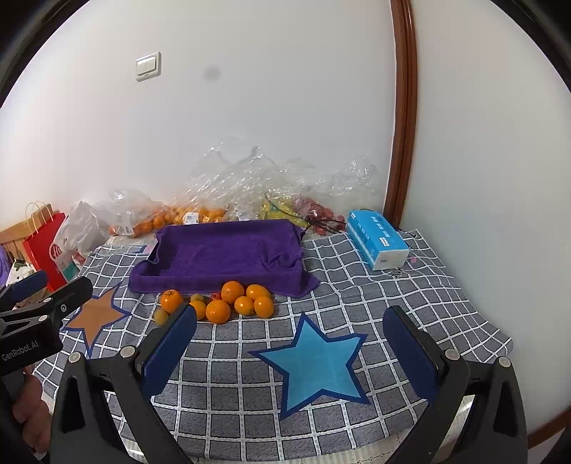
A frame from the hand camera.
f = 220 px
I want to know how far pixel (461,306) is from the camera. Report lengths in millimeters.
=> 351 mm.
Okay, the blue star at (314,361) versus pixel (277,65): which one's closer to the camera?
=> The blue star at (314,361).
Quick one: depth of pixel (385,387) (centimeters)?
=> 23.1 cm.
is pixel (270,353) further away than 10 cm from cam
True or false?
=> True.
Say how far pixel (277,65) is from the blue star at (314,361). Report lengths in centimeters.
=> 70.1 cm.
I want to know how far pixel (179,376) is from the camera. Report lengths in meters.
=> 0.238 m.
